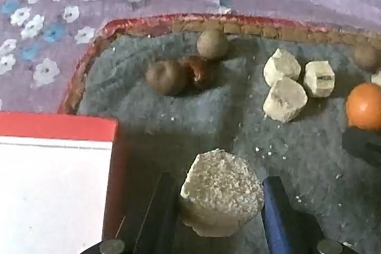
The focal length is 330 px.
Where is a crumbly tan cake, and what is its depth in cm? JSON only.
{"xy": [220, 197], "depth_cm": 10.8}
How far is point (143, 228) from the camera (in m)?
0.086
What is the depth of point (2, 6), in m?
0.272
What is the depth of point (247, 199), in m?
0.111
